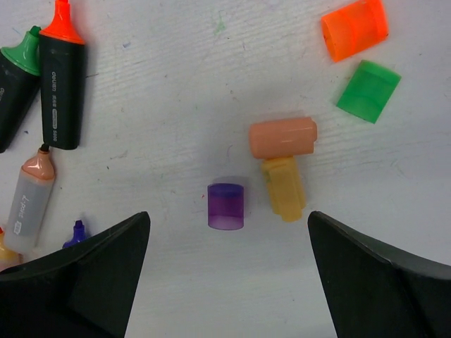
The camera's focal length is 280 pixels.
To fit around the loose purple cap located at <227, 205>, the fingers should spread 1.0 in.
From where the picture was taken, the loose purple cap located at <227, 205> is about 7.7 in away.
